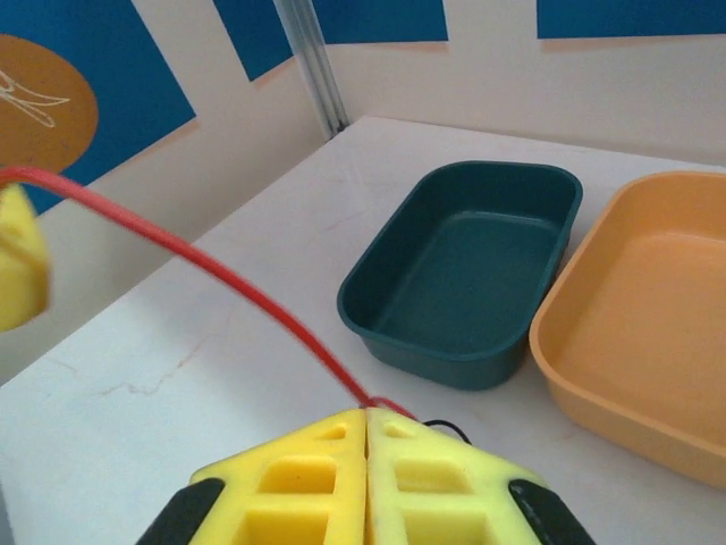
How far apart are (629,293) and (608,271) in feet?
0.085

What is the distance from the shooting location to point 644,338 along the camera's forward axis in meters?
0.346

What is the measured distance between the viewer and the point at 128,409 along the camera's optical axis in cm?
45.6

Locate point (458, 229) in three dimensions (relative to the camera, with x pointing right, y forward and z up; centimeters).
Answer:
(11.0, 50.2, 4.8)

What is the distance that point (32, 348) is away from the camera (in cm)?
60.8

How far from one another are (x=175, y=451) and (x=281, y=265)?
0.241 m

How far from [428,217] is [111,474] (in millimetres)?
399

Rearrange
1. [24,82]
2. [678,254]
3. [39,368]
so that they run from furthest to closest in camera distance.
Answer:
1. [39,368]
2. [24,82]
3. [678,254]

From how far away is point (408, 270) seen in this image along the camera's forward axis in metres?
0.471

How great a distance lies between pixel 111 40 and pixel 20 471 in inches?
20.04

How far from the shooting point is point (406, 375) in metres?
0.391

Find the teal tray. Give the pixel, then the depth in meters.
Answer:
(465, 273), 0.453 meters

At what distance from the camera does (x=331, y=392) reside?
0.402 metres

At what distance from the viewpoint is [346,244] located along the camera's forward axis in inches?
21.61

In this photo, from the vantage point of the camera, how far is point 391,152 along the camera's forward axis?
0.678 meters

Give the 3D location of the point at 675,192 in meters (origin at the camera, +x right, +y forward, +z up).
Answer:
(0.275, 0.385, 0.070)

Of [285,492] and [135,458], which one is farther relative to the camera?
[135,458]

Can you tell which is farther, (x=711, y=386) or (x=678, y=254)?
(x=678, y=254)
